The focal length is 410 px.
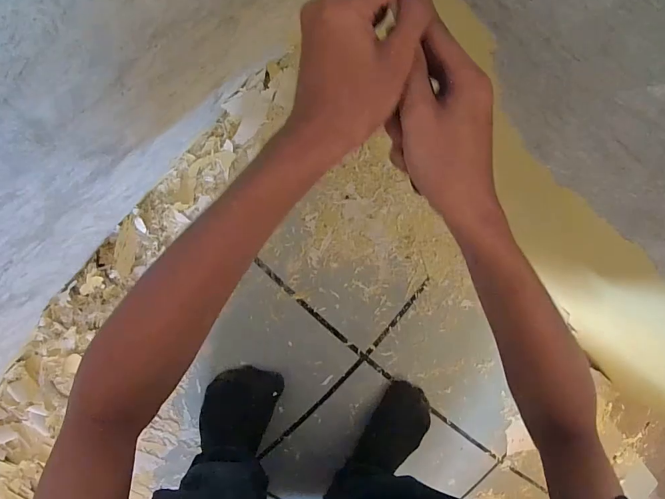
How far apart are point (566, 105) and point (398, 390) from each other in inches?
18.09

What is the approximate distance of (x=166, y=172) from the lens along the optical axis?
49.7cm

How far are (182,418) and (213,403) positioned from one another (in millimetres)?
66

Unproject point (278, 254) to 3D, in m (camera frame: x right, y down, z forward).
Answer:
(-0.070, 0.007, 0.538)

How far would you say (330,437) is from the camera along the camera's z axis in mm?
572

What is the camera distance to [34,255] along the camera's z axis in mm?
296

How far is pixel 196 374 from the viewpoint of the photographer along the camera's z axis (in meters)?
0.545

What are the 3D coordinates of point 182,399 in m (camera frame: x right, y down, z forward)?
(-0.215, 0.222, 0.544)

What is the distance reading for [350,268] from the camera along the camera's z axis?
0.556 meters

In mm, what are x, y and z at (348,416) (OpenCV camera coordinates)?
(25, 248, 573)

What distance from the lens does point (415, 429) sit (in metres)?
0.582

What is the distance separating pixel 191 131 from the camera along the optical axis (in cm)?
44.5

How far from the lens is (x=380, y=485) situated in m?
0.552

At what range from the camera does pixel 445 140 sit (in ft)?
0.725
